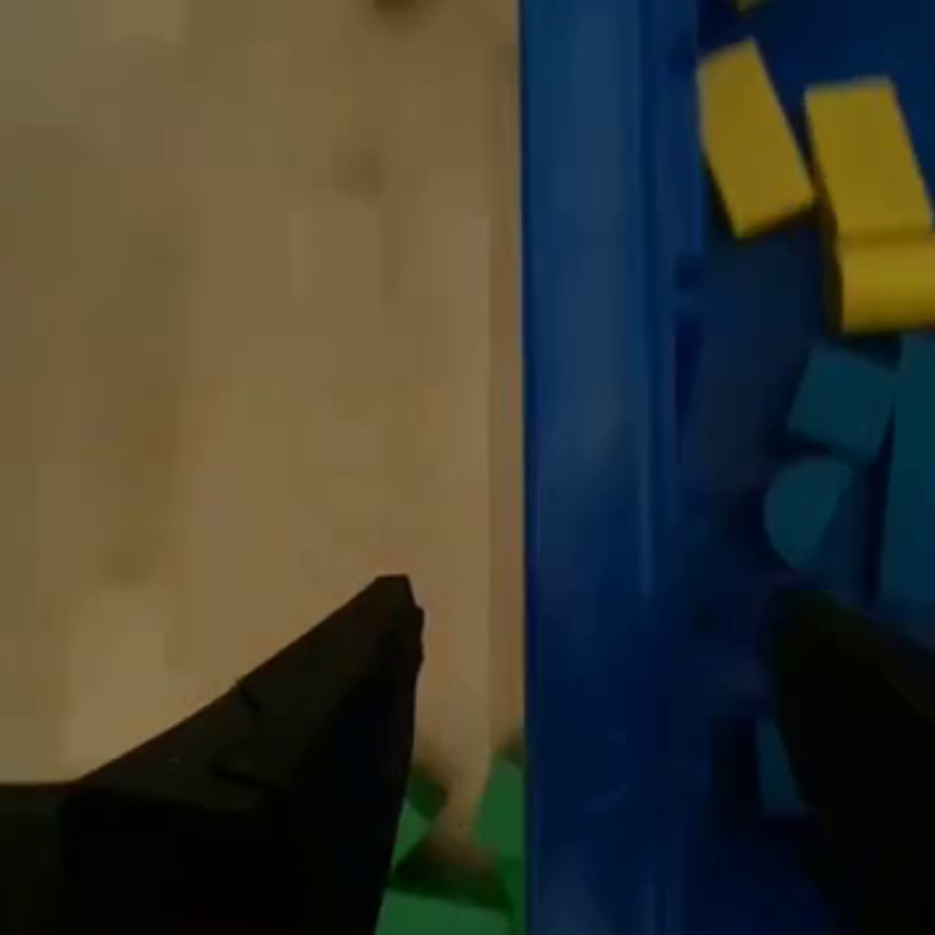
Of the two sideways gaps around the yellow block seen at 754,159, is the gap to the left border the larger one? Answer: Yes
If air were blown at the yellow block seen at 754,159 from the photo's middle outward, which way would the yellow block seen at 754,159 be pushed, left or right? Answer: Right
